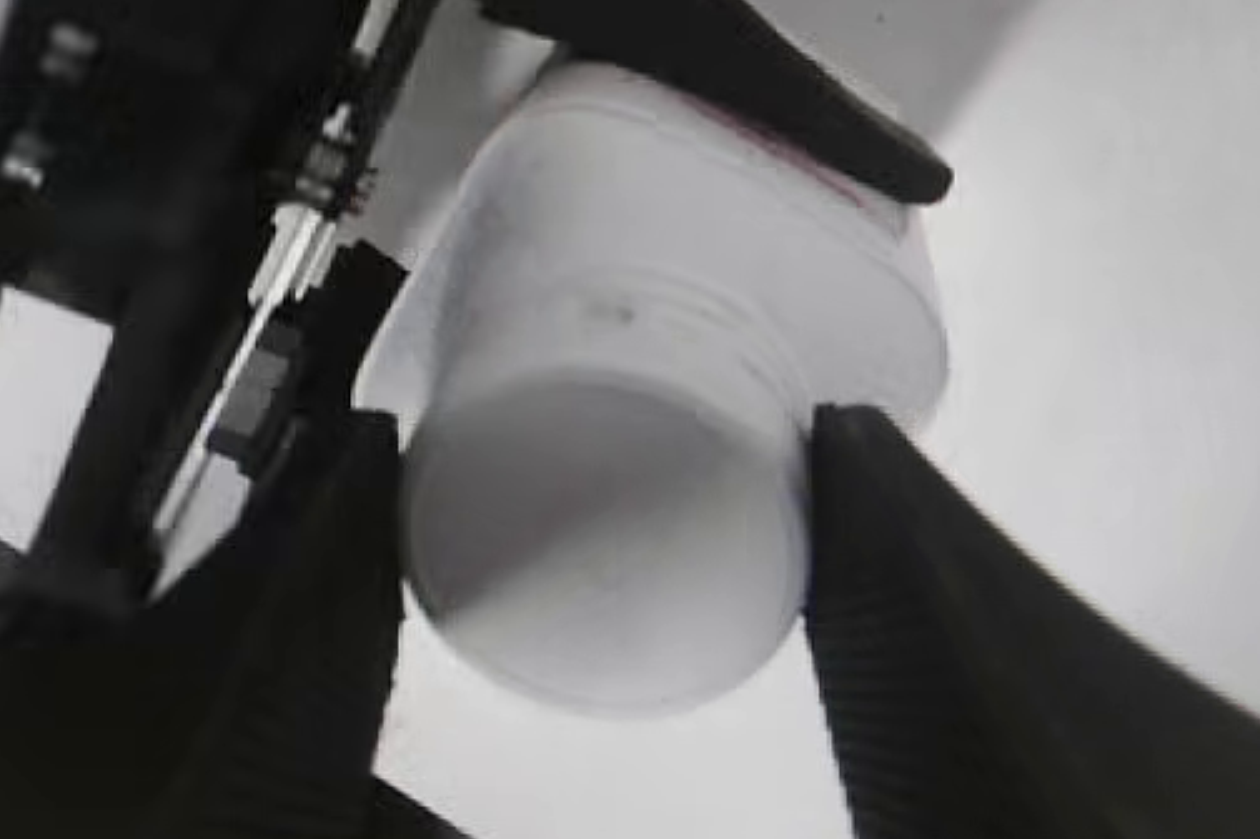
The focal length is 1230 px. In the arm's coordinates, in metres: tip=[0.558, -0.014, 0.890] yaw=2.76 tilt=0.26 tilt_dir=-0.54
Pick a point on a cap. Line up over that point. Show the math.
Cap: at (604, 524)
Spot straight below the gripper: (610, 500)
Offset right in the image ≈ 0.002 m
Offset up in the image ≈ 0.005 m
Image right, in the arm's axes = (cos(yaw), sin(yaw)) = (cos(2.76), sin(2.76)) = (-0.928, 0.372)
Image up, in the arm's axes = (-sin(yaw), cos(yaw)) = (-0.372, -0.928)
Move = offset right × image right + offset up × image up = 0.002 × (-0.928, 0.372) + 0.005 × (-0.372, -0.928) = (-0.004, -0.004) m
New position = tip + move = (0.558, -0.014) + (-0.004, -0.004) = (0.554, -0.018) m
Length of the move = √((-0.004)² + (-0.004)²) = 0.006 m
Already lined up (within 0.02 m)? 0.006 < 0.02, so yes
